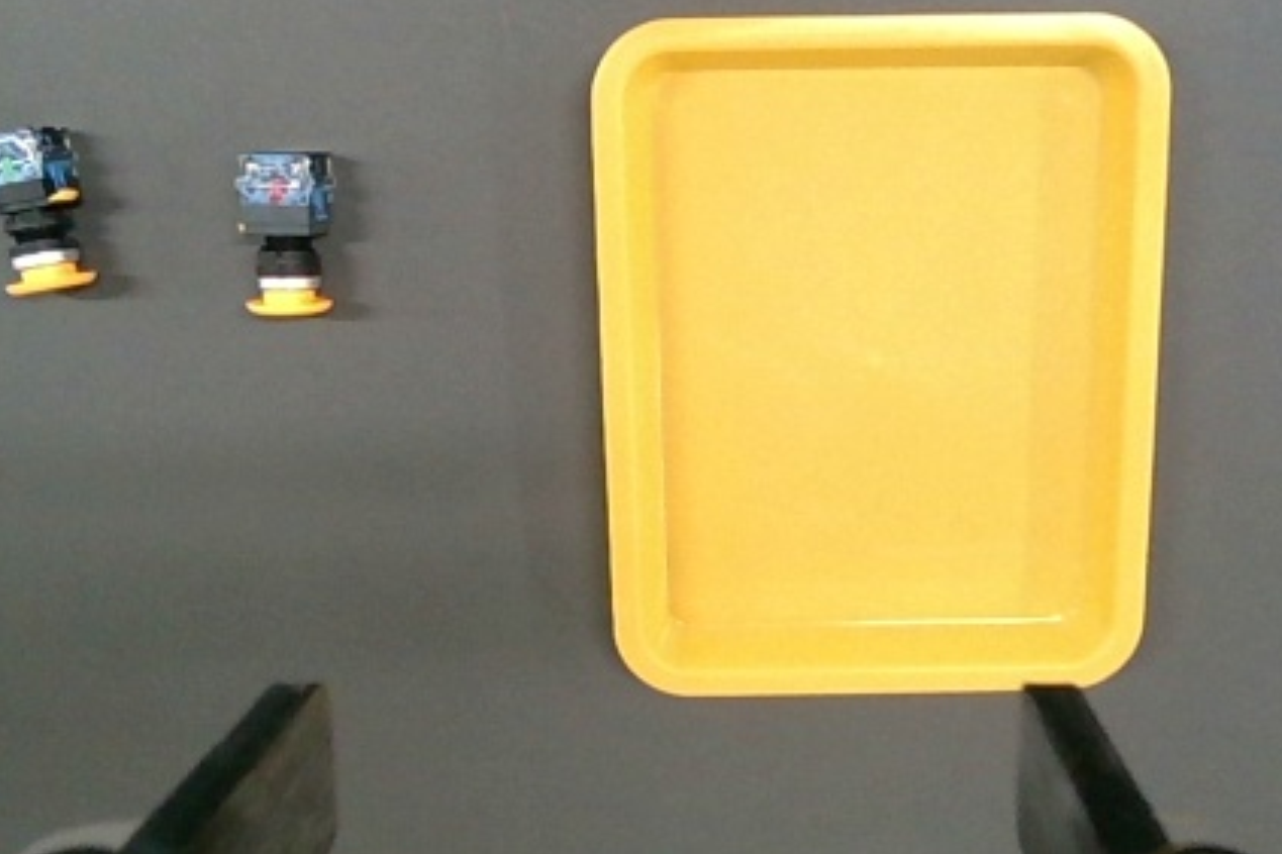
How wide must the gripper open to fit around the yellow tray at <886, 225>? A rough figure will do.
About 265 mm

